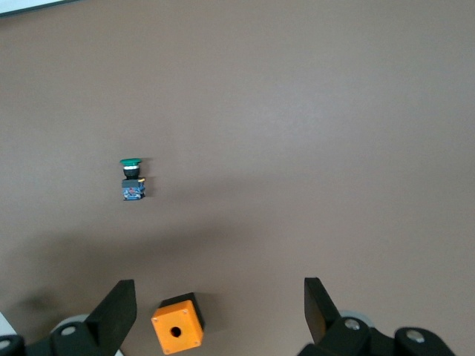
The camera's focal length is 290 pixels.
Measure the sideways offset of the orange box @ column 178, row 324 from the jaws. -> left by 99 millimetres
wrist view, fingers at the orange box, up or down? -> down
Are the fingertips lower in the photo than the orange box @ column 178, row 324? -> no
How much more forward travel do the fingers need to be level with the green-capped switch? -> approximately 389 millimetres
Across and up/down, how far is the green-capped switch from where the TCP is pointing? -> left by 189 millimetres, up by 15 millimetres
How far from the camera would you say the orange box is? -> approximately 531 millimetres
